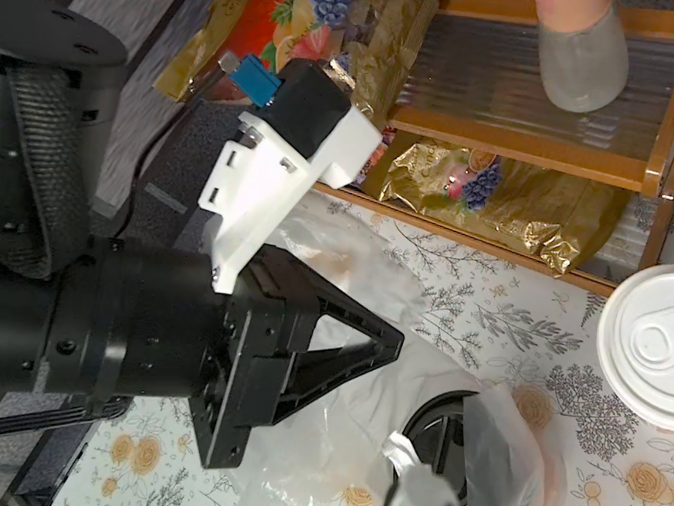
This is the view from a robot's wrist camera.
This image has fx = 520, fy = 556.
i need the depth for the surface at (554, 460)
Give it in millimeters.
roughly 441 millimeters

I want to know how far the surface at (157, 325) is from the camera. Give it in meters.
roughly 0.211 meters

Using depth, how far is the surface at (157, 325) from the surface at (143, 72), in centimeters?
roughly 52.8 centimeters

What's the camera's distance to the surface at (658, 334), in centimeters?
roughly 27.7 centimeters

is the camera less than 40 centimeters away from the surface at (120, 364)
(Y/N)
Y

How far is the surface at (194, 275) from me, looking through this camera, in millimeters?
roughly 219 millimeters

